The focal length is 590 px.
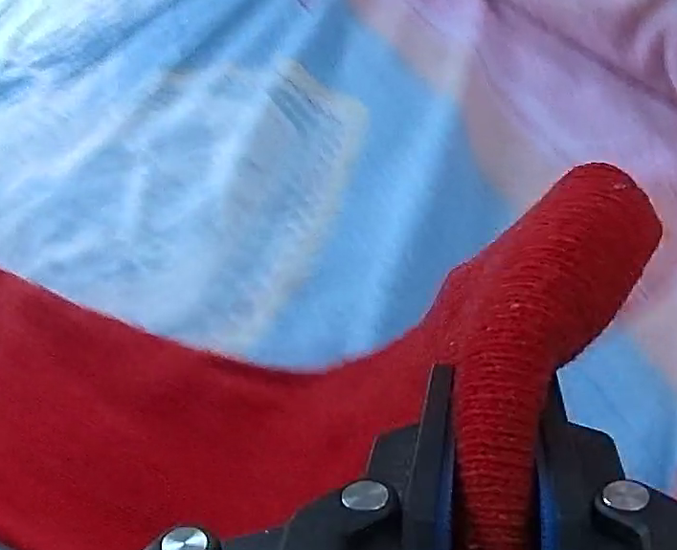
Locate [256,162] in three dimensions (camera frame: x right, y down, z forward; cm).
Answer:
(-5.2, -6.7, 35.3)

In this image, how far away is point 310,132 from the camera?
1.212 feet

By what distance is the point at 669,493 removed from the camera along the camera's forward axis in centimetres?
17.1

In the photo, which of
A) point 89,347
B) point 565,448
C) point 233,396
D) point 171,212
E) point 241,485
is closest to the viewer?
point 565,448

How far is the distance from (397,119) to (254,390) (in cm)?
20.4

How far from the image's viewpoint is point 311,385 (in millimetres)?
231

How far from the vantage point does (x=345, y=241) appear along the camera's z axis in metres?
0.294

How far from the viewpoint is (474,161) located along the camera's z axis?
12.29 inches

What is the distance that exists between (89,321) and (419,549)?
258mm

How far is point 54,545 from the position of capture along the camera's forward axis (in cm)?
20.2

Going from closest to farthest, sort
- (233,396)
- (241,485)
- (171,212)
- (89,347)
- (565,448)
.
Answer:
(565,448)
(241,485)
(233,396)
(89,347)
(171,212)

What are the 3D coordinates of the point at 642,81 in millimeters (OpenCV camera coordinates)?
(198, -129, 338)

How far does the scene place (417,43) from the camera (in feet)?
1.406

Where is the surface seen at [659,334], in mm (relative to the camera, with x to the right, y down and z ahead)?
(129, 26, 214)

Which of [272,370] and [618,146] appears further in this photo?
[618,146]

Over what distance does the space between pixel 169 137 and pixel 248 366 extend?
0.224 meters

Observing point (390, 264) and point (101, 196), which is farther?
point (101, 196)

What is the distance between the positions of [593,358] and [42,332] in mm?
272

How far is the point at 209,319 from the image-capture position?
0.277 meters

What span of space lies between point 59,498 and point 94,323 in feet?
0.316

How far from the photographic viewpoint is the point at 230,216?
0.324 meters

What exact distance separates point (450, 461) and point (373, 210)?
226 millimetres

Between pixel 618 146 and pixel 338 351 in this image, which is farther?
pixel 618 146
